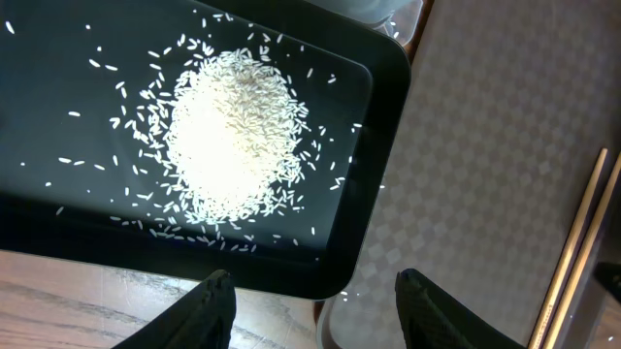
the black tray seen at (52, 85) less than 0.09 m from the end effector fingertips No.
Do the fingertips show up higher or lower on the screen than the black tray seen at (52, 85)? Lower.
